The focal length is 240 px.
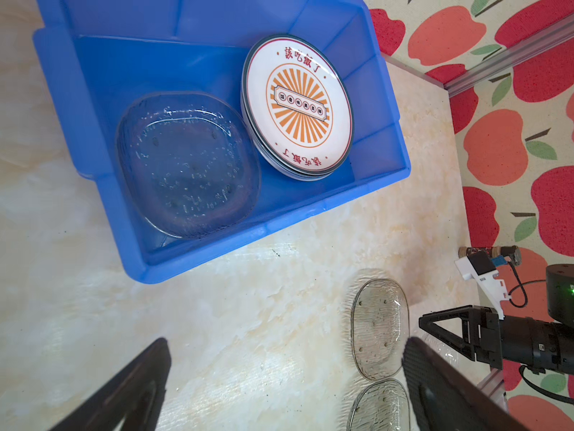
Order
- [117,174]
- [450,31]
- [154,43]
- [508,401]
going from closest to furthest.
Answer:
1. [117,174]
2. [154,43]
3. [450,31]
4. [508,401]

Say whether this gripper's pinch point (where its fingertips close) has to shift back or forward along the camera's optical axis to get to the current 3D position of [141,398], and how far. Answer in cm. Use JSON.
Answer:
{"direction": "back", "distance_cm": 1.7}

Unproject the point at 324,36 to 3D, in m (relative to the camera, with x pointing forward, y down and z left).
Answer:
(0.365, -0.257, -0.057)

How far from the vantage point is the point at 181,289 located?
26.4cm

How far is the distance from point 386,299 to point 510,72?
64.6 centimetres

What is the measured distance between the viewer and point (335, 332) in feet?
1.203

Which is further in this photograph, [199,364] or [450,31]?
[450,31]

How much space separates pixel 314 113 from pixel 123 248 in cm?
28.5

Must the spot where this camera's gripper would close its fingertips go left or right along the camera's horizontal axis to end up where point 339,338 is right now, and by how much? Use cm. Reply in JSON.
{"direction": "right", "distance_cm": 8.0}

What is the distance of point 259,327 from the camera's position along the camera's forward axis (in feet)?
1.001

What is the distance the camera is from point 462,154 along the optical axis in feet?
2.311

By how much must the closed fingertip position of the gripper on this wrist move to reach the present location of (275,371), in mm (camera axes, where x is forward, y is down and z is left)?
(215, 136, 14)

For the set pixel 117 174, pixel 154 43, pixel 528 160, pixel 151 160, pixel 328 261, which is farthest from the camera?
pixel 528 160

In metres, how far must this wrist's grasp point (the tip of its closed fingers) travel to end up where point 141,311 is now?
0.211

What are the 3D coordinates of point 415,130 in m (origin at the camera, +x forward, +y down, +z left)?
(0.554, -0.184, -0.298)

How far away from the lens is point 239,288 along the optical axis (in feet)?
0.975

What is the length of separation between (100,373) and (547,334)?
0.516m

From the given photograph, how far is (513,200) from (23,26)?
918 mm

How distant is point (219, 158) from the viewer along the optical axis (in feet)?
0.939

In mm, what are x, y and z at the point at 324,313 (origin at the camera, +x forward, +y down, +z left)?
(361, 136, -55)

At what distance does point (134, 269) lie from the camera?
0.163 meters

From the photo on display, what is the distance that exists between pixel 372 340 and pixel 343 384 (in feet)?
0.275

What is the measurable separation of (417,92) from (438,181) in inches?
8.23

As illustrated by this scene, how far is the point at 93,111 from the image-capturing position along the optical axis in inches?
6.28

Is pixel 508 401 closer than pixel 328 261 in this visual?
No

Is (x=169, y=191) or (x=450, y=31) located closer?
(x=169, y=191)

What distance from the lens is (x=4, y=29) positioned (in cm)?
21.1
